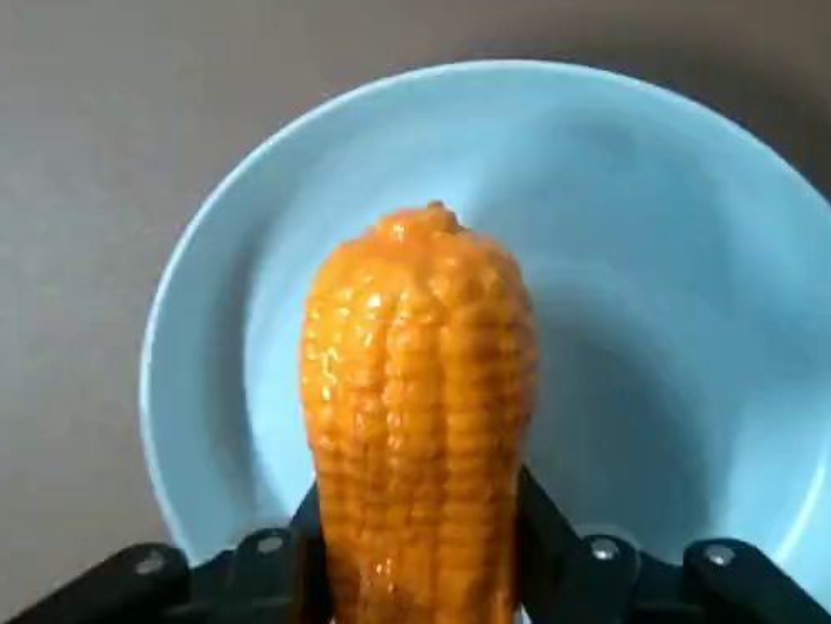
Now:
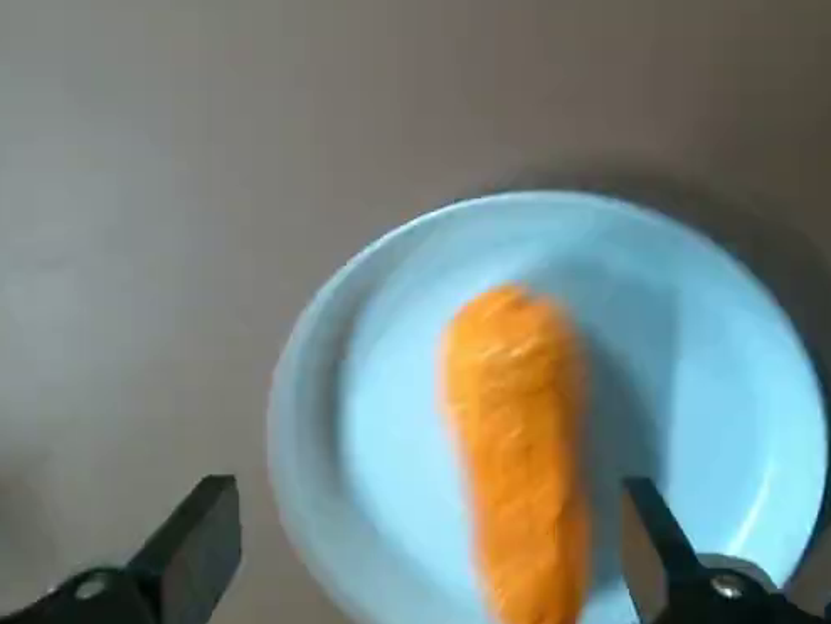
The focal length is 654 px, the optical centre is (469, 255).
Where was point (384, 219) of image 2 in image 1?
[247, 145]
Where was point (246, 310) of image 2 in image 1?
[72, 287]
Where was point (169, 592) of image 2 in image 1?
on the gripper
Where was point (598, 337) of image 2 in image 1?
[561, 301]
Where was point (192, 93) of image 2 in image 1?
out of view
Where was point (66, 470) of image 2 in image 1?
out of view
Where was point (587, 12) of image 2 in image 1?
out of view
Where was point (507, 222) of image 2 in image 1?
[417, 136]
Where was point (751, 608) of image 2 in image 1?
on the gripper
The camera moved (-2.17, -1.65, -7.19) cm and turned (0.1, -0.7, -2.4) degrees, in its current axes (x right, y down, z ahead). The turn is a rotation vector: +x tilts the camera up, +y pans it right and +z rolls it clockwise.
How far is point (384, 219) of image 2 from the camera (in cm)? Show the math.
Match in image 1: (247, 145)
Lens distortion: small
With the camera's turn undone = (247, 145) rotated by (-0.1, 0.7, 2.4) degrees = (261, 138)
Disparity in x = 261 − 384 = -123 px
Pixels from centre = 261 − 469 = -208 px
Depth = (focal length × move right − pixels from centre × move ahead) / disparity = (654 × (-2.17) − (-208) × (-7.19)) / (-123) = (-1419.18 − 1495.52) / (-123) = -2914.7 / (-123) = 23.7 cm
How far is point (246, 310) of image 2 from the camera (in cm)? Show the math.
Match in image 1: (72, 287)
Lens distortion: small
With the camera's turn undone = (72, 287) rotated by (-0.1, 0.7, 2.4) degrees = (82, 272)
Disparity in x = 82 − 246 = -164 px
Pixels from centre = 82 − 469 = -387 px
Depth = (focal length × move right − pixels from centre × move ahead) / disparity = (654 × (-2.17) − (-387) × (-7.19)) / (-164) = (-1419.18 − 2782.53) / (-164) = -4201.71 / (-164) = 25.6 cm
